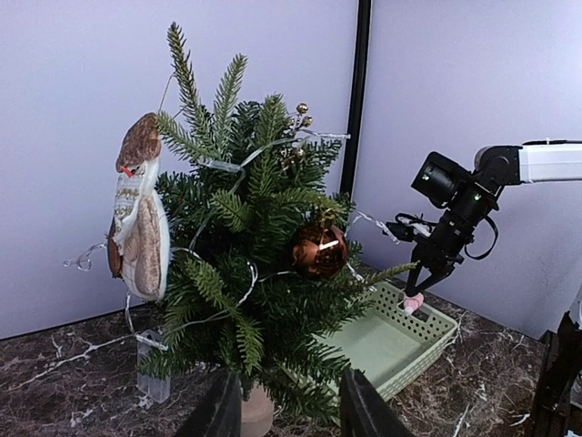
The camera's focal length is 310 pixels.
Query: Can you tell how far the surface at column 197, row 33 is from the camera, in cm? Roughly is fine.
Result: 55
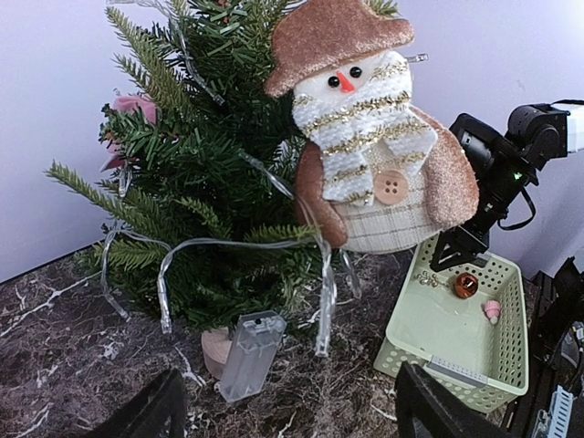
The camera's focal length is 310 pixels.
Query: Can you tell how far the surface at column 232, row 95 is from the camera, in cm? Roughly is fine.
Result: 17
